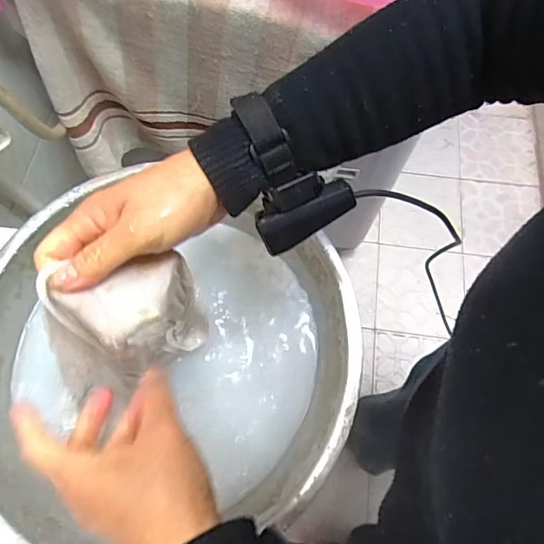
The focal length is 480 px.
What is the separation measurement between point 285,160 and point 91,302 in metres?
0.147

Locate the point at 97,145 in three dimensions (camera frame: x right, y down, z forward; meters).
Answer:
(-0.274, -0.205, 0.756)

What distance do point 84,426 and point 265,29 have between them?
45.6 centimetres

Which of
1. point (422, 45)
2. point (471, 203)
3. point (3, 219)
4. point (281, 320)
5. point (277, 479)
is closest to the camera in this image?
point (422, 45)

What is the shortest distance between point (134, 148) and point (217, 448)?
1.878 feet

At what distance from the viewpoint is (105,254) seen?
29.4 cm

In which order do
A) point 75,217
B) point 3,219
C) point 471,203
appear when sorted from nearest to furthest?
point 75,217 < point 3,219 < point 471,203

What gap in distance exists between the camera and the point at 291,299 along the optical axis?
1.763 ft

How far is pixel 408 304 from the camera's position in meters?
1.391

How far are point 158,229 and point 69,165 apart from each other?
69.0cm

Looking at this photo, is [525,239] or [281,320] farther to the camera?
[281,320]

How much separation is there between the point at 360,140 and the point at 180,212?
12.8cm

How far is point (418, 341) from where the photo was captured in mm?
1367

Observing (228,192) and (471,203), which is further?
(471,203)

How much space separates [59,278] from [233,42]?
0.411m

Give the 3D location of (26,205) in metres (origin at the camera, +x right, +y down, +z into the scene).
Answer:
(-0.393, -0.114, 0.795)

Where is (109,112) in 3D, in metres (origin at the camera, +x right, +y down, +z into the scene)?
(-0.261, -0.262, 0.763)

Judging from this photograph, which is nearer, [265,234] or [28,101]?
[265,234]

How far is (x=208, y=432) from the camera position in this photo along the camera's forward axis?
0.501 metres

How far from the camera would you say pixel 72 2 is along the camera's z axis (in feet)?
1.818

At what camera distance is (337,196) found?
31.5 centimetres

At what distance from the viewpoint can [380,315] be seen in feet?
4.549

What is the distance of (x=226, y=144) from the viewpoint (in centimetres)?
29.7
